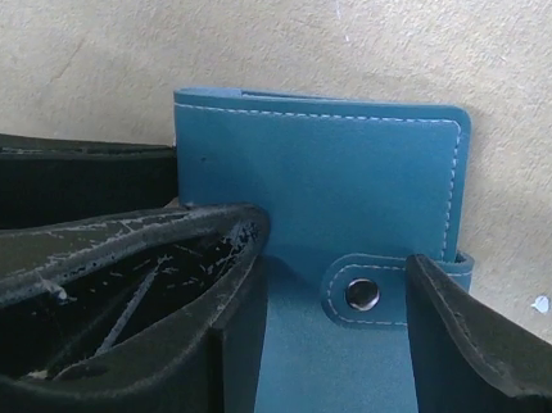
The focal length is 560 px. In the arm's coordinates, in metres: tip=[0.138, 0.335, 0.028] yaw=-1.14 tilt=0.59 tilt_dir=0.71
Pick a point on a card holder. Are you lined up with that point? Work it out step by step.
Card holder: at (326, 168)
Where the gripper would land: (338, 259)
Gap right in the image ≈ -0.004 m
Gap up in the image ≈ 0.025 m
Image right, in the arm's axes = (cos(yaw), sin(yaw)) = (cos(-1.14), sin(-1.14)) = (0.418, -0.909)
Image up, in the arm's axes = (-sin(yaw), cos(yaw)) = (0.909, 0.418)
Move = gap right · image right + gap up · image up = -0.004 · (0.418, -0.909) + 0.025 · (0.909, 0.418) = (0.021, 0.014) m
Target = tip + move = (0.138, 0.335) + (0.021, 0.014) = (0.159, 0.349) m
Distance to move = √(0.021² + 0.014²) = 0.025 m
Lined up (within 0.02 m)? 0.025 ≥ 0.02, so no
